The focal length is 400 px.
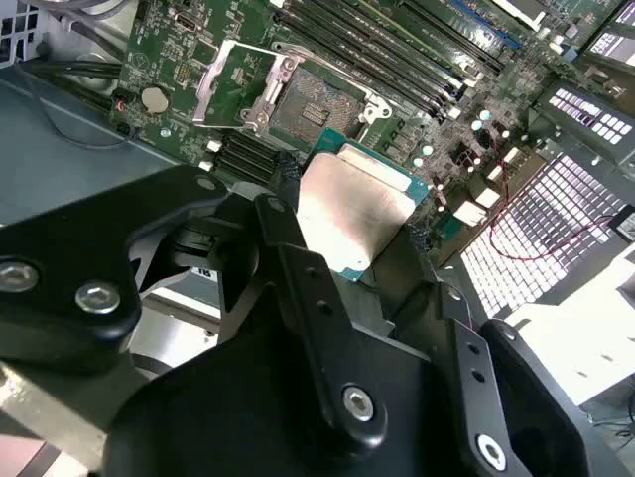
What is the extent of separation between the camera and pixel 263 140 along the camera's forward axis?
12.61 inches

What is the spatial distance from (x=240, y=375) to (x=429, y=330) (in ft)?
0.190

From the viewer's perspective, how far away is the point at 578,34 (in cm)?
25.8

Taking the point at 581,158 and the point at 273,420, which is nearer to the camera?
the point at 273,420

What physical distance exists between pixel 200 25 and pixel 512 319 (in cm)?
28.9

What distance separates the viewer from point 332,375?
0.210ft

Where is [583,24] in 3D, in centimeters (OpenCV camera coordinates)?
(17.6, -14.0, 25.6)

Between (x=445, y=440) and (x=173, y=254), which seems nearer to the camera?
(x=445, y=440)

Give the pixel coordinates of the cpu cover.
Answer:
(213, 84)

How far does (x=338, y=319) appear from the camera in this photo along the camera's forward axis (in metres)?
0.077

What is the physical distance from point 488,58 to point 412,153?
3.41 inches

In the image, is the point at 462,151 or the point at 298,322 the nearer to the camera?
the point at 298,322

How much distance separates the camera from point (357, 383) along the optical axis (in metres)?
0.065

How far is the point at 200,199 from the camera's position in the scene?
0.098 metres

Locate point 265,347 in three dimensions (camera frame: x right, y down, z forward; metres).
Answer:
(-0.009, 0.020, 0.072)

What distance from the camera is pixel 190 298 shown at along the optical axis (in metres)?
0.221

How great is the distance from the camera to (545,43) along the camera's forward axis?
234mm

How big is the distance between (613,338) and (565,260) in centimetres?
28.5
